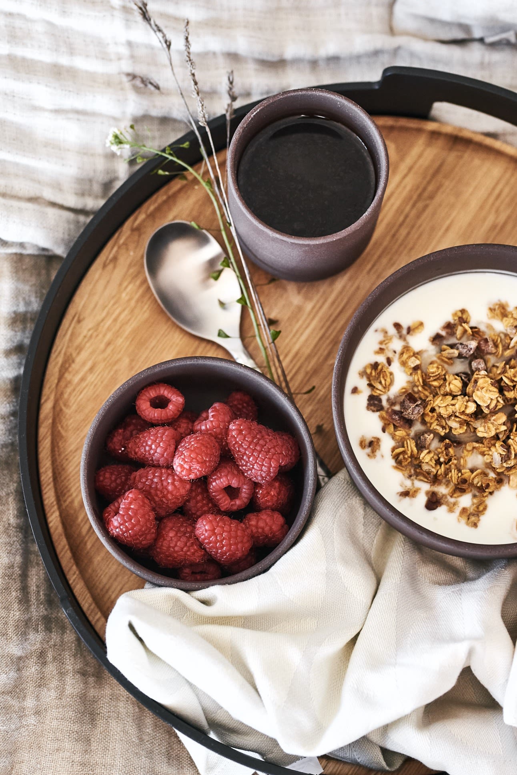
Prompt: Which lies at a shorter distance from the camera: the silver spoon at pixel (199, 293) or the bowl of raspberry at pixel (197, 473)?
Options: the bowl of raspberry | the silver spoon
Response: the bowl of raspberry

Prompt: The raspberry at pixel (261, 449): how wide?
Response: 0.022 metres

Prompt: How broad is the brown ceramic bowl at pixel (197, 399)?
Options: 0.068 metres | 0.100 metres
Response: 0.100 metres

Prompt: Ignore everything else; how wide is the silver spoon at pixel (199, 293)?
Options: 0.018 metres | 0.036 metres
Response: 0.036 metres

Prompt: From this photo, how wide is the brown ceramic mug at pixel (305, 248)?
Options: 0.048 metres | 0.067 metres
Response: 0.067 metres

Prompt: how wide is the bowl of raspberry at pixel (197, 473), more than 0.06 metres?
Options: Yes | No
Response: Yes

